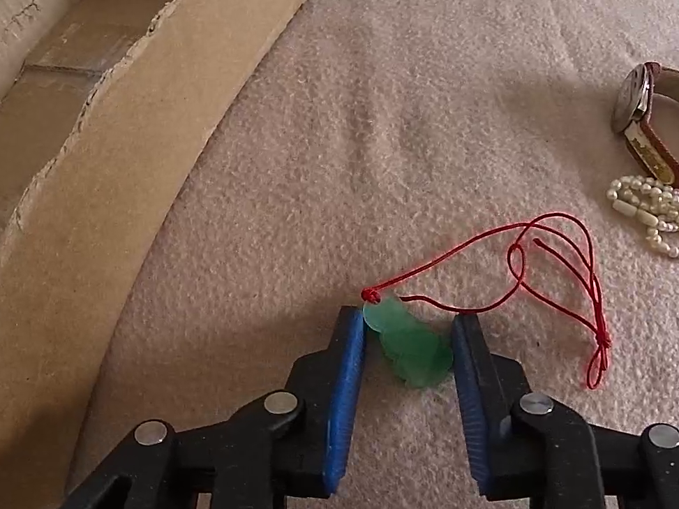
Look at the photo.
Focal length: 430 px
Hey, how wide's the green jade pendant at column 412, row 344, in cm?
Approx. 1.5 centimetres

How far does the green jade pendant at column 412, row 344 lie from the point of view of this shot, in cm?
Approx. 11.4 centimetres

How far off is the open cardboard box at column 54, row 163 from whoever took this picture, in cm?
Approx. 6.8 centimetres

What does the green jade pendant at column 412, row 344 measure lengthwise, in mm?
Approx. 29 millimetres

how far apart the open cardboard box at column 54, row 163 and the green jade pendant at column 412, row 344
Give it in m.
Approx. 0.100 metres

